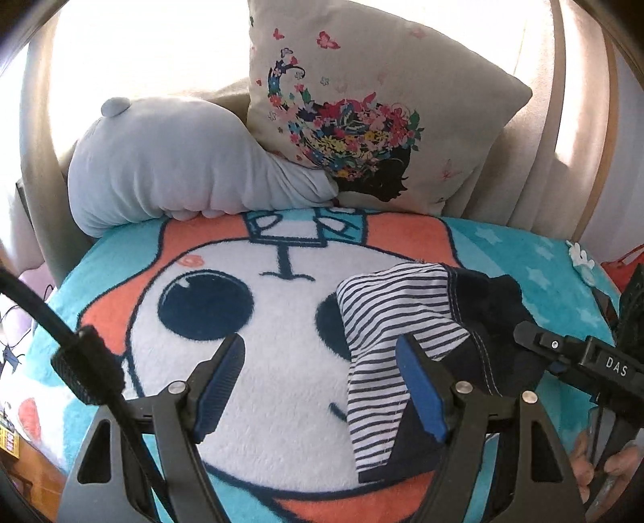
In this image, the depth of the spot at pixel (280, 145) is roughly 11.7 inches.
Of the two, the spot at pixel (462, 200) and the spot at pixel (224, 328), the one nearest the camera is the spot at pixel (224, 328).
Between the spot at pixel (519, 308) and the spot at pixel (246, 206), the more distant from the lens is the spot at pixel (246, 206).
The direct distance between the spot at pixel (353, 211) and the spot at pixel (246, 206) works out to 6.1 inches.
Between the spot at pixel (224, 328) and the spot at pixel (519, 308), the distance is 10.0 inches.
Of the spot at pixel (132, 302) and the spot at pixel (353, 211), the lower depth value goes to the spot at pixel (132, 302).
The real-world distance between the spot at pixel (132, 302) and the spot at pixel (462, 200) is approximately 20.3 inches.
